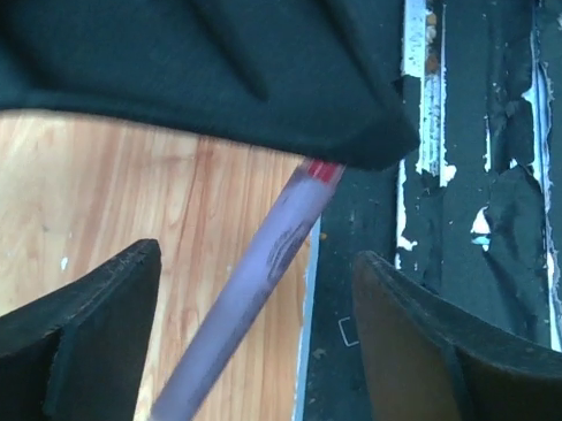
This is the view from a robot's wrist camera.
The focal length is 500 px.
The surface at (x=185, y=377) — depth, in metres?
0.125 metres.
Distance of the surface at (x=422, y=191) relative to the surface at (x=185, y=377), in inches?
5.9 inches.
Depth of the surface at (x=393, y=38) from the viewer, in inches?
10.8 inches.
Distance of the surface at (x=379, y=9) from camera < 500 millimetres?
Yes.
